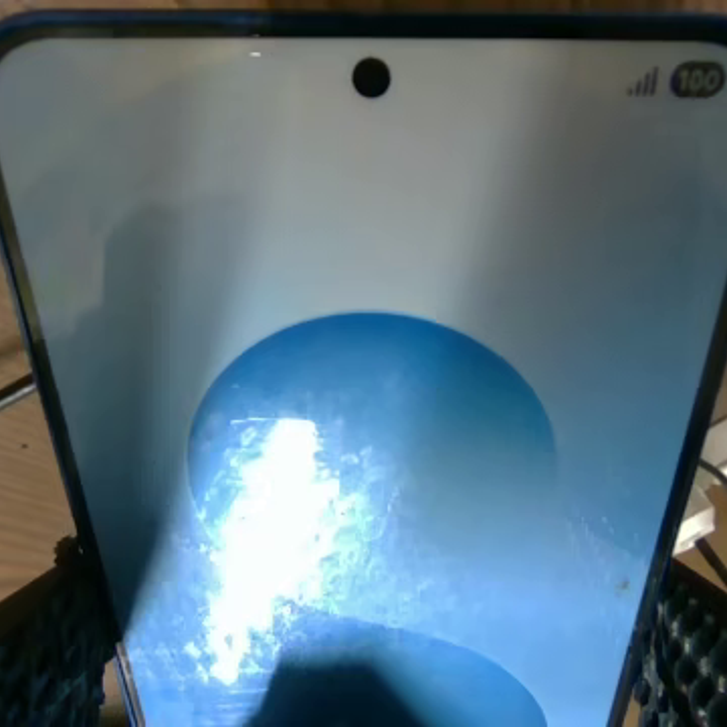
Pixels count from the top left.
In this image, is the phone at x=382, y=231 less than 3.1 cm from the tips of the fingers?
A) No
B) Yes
A) No
